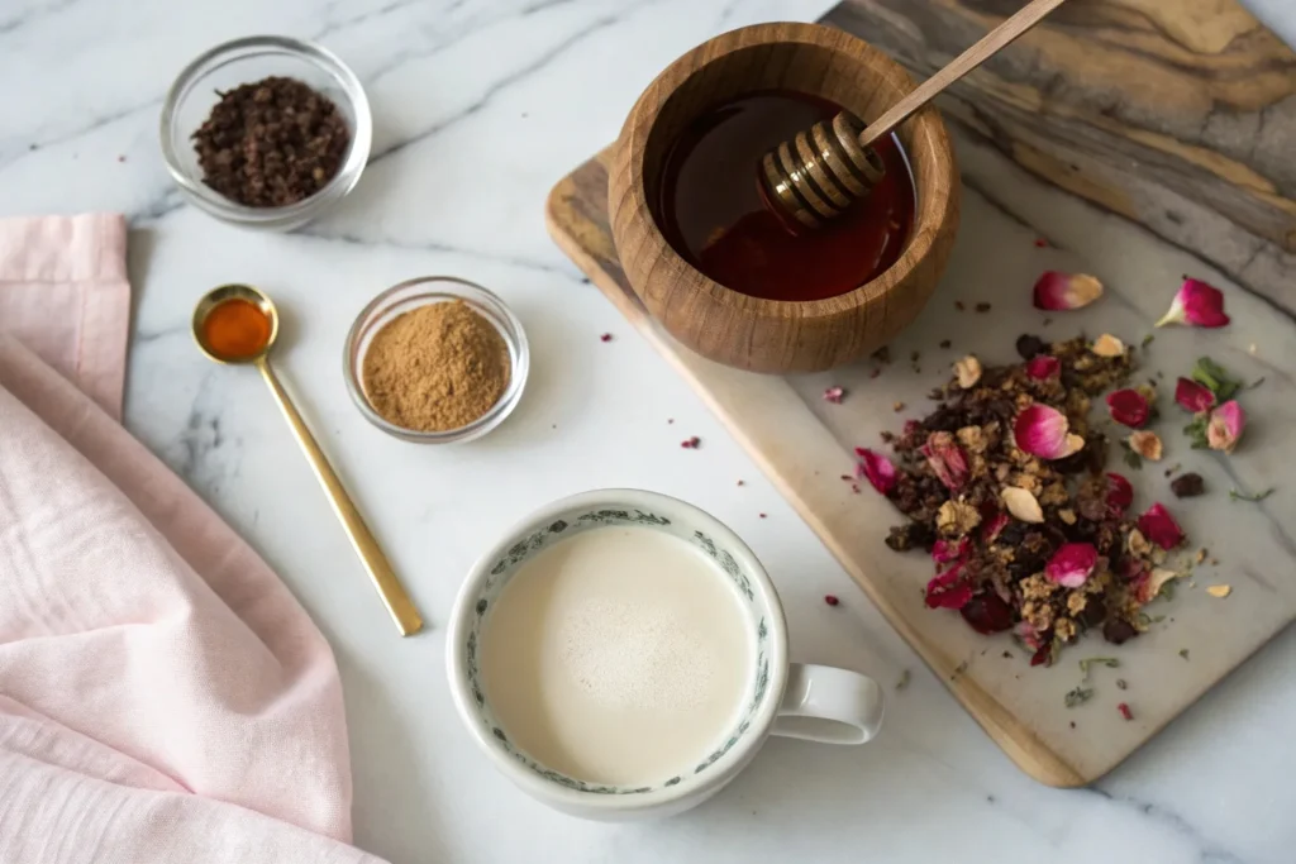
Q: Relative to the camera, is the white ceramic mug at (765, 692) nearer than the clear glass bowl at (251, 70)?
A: yep
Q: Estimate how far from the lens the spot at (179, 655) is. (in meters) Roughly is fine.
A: The camera is 0.50m from the spot at (179, 655).
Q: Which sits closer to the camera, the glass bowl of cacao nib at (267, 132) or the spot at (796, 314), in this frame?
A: The spot at (796, 314) is nearer.
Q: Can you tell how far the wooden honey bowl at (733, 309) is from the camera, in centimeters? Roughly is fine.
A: 48cm.
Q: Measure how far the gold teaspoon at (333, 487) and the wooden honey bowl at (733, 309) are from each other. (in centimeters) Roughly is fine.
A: Close to 14cm.
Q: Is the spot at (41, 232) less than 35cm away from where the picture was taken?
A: nope
